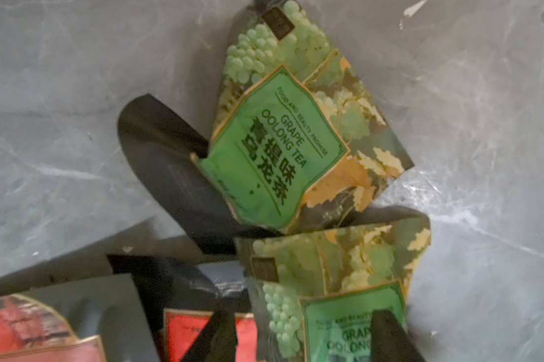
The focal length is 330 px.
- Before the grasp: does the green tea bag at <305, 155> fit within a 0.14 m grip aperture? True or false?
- true
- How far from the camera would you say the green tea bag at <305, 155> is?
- 10.7 cm
